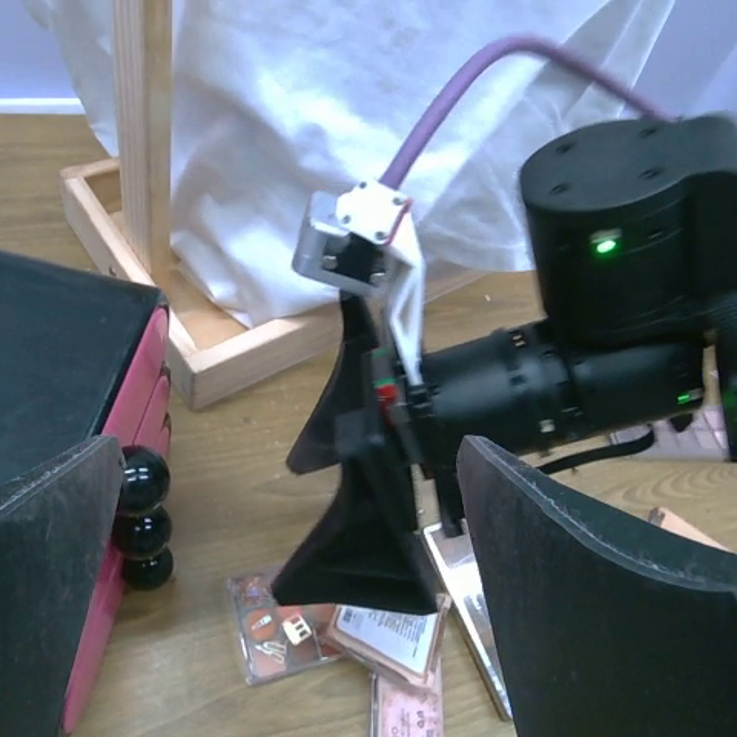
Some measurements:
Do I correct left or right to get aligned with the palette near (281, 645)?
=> left
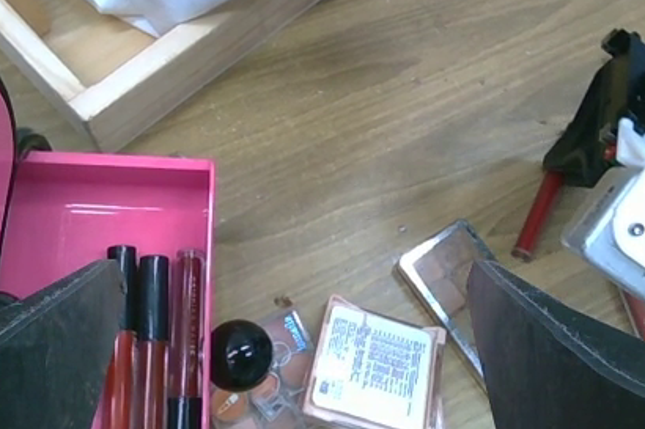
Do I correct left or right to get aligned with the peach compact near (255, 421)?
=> left
